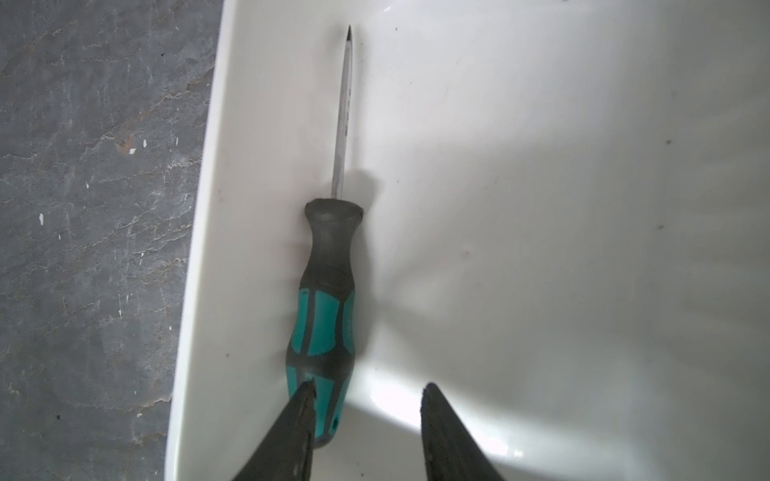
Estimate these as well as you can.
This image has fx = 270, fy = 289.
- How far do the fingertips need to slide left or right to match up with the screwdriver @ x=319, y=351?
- It comes to 2.3 cm left.
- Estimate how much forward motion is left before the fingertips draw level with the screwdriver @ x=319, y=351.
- Approximately 1.4 cm.
